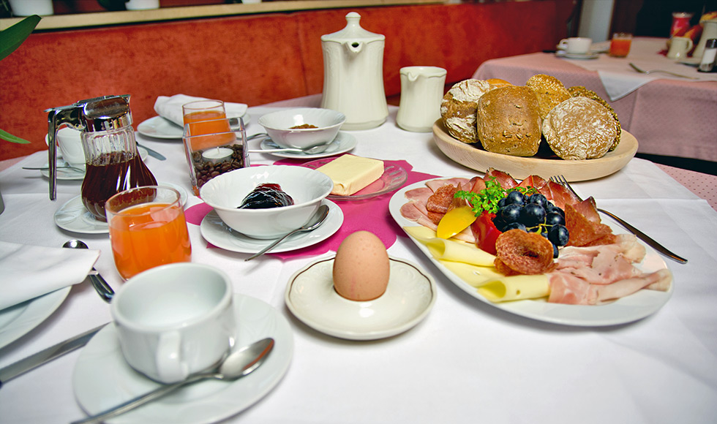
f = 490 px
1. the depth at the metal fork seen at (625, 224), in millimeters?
505 millimeters.
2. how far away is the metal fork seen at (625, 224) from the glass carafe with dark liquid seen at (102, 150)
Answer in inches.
21.5 inches or so.
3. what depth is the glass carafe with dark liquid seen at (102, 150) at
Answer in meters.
Roughly 0.513 meters.
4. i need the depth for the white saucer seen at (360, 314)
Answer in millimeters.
Its depth is about 381 millimeters.
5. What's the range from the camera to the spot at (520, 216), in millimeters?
I'd estimate 459 millimeters.
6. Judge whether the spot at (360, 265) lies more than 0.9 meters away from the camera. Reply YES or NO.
NO.
